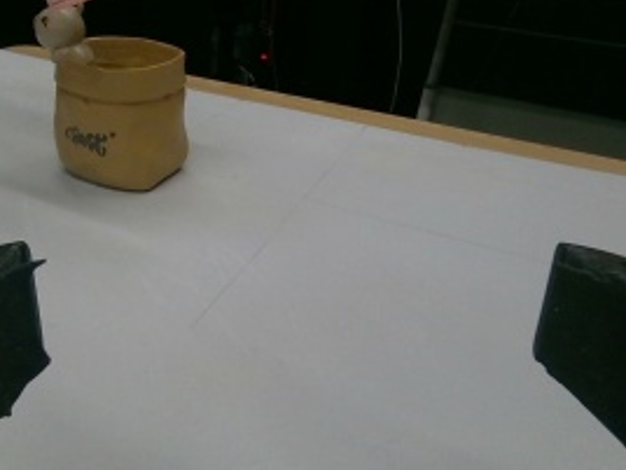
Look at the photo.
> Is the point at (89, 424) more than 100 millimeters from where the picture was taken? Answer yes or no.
Yes.
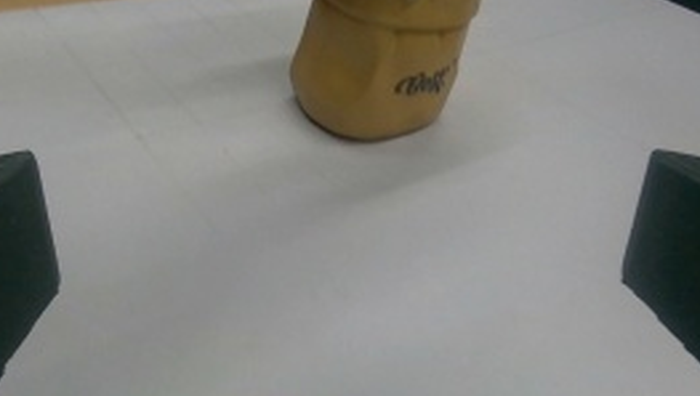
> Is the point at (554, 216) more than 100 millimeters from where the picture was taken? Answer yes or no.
Yes.
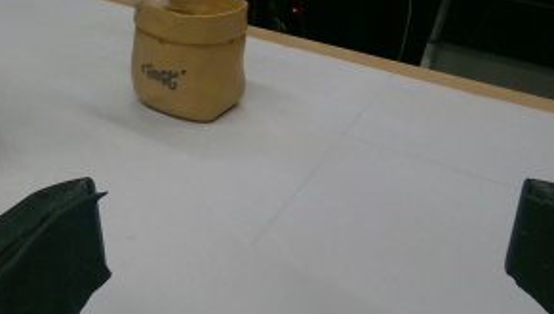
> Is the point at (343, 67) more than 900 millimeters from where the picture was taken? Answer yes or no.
No.
